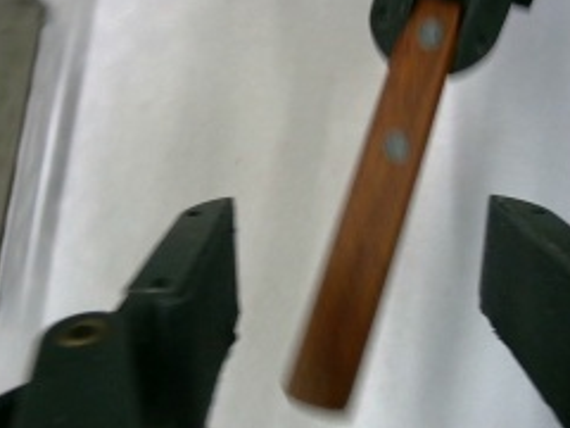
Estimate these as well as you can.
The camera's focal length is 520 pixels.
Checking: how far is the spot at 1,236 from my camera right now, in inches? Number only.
8.7
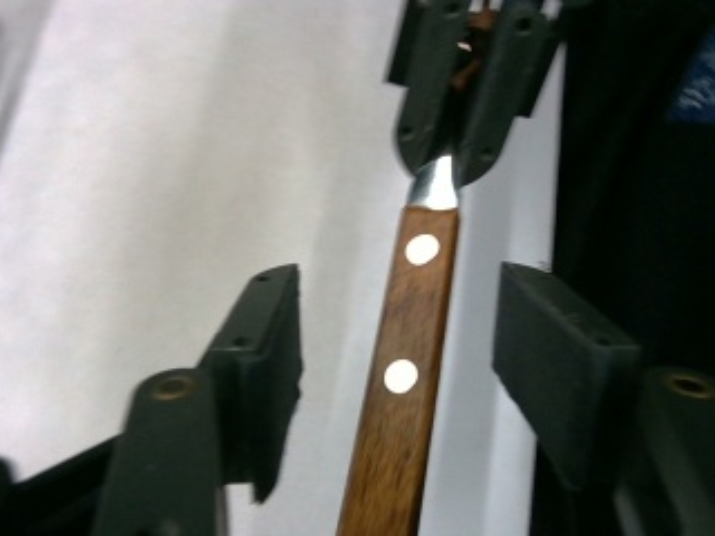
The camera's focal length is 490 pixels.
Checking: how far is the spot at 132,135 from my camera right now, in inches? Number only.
7.5
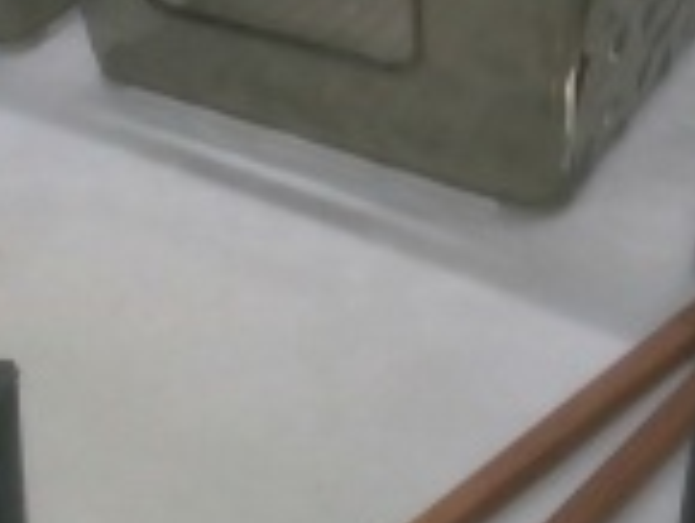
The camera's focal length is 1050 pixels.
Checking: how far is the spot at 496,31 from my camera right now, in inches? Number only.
8.7
